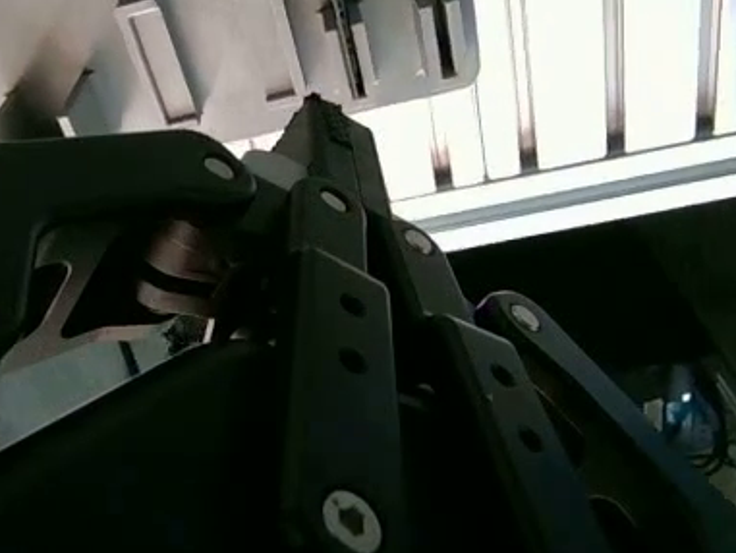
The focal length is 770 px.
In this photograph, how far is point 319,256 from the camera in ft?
0.333

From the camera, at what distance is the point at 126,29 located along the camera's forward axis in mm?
284

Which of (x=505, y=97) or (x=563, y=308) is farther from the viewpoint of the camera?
(x=563, y=308)

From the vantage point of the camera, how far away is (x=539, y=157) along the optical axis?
36.3 cm

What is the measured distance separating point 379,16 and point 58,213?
0.790ft

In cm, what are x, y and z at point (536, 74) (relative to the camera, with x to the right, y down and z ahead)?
(7.2, -8.8, 33.5)

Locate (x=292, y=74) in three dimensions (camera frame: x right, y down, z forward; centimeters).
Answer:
(-3.0, -8.2, 30.4)

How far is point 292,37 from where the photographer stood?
0.971 ft

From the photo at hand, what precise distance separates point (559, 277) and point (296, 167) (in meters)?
1.172

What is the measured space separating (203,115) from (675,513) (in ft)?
0.870

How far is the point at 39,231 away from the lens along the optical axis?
8.4 cm

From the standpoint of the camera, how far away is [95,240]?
98 mm

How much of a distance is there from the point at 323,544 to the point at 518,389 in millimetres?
41

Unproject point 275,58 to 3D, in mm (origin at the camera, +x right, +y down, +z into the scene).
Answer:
(-37, -87, 300)

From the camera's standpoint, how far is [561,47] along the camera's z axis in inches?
12.92

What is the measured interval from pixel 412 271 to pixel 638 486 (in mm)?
42

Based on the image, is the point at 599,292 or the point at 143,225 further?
the point at 599,292

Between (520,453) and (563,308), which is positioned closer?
(520,453)

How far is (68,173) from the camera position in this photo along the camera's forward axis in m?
0.093

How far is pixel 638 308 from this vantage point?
1.206 m

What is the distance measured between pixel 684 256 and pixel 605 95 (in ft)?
3.697

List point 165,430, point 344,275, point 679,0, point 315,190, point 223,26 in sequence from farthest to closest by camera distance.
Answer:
point 679,0 > point 223,26 > point 315,190 > point 344,275 > point 165,430

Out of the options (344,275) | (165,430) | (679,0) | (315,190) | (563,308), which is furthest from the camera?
(563,308)
